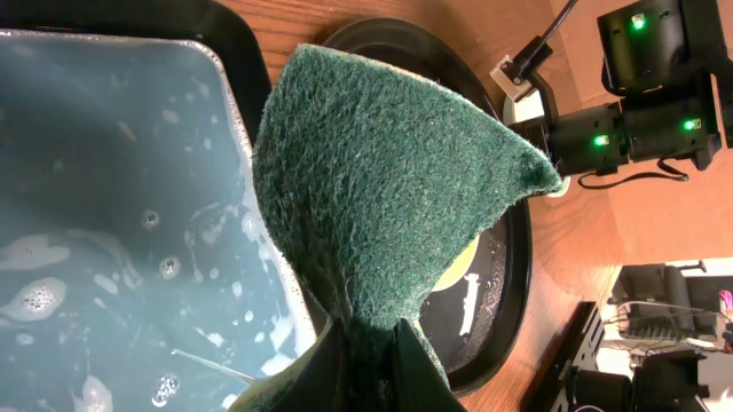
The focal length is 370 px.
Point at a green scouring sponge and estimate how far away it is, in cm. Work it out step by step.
Pixel: (393, 171)
Edge pixels: (269, 99), (448, 265)
Size in pixels = √((448 − 269)² + (265 − 99)²) = 244 px
Real size ≈ 5.9 cm
Depth = focal length × real size ÷ size in pixels = 370 × 5.9 ÷ 244 = 8.9 cm
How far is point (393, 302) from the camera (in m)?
0.086
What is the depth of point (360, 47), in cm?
34.0
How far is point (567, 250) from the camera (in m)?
0.624
